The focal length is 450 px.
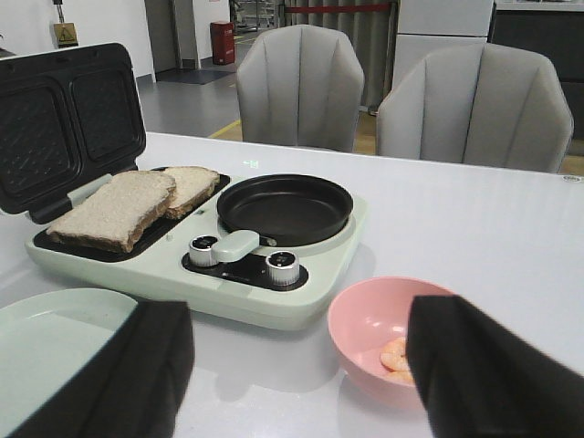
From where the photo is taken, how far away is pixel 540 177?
2.615ft

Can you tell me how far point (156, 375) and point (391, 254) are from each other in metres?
0.524

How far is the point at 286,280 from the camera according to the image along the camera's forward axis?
16.43 inches

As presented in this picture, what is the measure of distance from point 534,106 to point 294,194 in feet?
2.747

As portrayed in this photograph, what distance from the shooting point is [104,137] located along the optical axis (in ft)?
2.069

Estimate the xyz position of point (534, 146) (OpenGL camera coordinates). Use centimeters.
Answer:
(60.9, 15.5, -112.8)

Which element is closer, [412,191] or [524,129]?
[412,191]

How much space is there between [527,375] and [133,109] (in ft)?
2.262

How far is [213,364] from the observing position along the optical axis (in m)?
0.415

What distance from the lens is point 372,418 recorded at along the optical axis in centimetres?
36.3

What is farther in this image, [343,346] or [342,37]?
[342,37]

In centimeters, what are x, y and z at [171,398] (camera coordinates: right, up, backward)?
(-2.3, -3.7, -8.8)

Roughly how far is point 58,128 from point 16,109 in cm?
5.7

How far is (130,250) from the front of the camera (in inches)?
18.66

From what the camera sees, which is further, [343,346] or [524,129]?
[524,129]

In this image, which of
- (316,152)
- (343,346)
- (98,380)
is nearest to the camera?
(98,380)

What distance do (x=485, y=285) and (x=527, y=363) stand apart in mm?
494

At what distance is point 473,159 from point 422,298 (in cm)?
127.1

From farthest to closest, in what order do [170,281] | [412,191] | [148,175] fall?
[412,191] > [148,175] > [170,281]

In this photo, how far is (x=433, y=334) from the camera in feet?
0.277

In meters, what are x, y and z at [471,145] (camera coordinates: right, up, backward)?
(0.506, 0.176, -1.260)

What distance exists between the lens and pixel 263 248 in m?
0.477

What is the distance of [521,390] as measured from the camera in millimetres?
67
